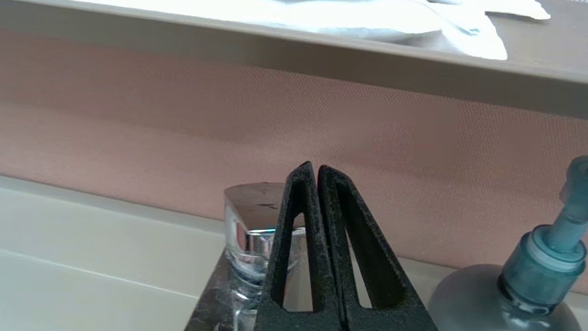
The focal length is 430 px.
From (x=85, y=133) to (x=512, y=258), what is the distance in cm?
28.0

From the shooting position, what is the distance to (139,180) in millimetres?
321

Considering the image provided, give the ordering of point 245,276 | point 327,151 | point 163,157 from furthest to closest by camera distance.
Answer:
point 163,157 → point 327,151 → point 245,276

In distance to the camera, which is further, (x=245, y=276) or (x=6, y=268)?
(x=6, y=268)

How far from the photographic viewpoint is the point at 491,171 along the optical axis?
0.825ft

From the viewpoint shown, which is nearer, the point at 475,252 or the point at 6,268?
the point at 475,252

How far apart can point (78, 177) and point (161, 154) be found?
0.272 feet

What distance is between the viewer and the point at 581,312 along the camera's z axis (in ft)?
0.90

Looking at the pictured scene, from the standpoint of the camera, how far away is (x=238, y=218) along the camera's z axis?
0.728 feet

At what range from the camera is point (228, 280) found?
0.23 metres

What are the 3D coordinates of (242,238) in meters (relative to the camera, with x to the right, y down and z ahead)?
(-0.027, 0.038, 0.220)

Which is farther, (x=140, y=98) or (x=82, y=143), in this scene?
(x=82, y=143)

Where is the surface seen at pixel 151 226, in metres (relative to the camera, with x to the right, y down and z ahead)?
(-0.111, 0.048, 0.330)

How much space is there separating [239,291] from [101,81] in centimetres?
16.1

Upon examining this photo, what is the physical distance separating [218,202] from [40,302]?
18.1cm

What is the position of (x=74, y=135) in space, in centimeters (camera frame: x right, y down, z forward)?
(-15.8, -2.2, 30.8)

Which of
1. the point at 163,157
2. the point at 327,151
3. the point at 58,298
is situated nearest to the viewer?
the point at 327,151

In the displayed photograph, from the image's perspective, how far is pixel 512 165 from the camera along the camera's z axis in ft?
0.81

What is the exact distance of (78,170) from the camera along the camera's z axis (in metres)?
0.33

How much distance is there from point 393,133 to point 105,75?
18.2 cm

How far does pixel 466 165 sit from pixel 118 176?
24.5 centimetres

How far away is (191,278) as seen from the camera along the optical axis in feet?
1.15

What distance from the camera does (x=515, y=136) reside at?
0.24 meters
